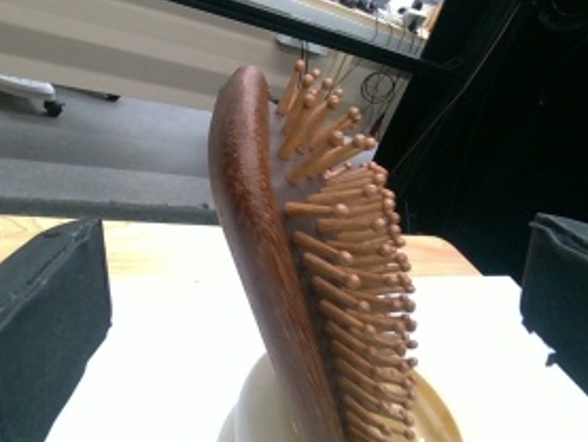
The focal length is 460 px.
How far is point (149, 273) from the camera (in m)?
0.36
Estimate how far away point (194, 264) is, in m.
0.39
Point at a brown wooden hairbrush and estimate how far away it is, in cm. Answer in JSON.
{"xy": [306, 205], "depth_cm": 9.8}
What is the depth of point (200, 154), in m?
1.87
